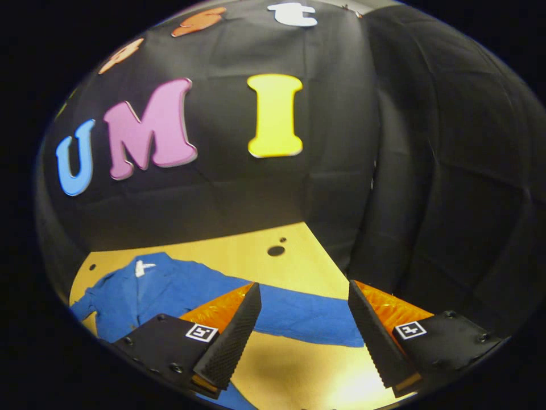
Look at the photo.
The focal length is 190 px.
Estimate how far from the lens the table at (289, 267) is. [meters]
0.465

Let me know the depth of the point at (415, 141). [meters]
0.444

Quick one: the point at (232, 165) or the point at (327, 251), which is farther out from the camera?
point at (327, 251)

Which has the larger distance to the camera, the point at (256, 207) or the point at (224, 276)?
point at (256, 207)

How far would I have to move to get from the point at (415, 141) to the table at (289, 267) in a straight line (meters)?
0.619

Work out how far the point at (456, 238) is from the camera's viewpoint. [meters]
0.328

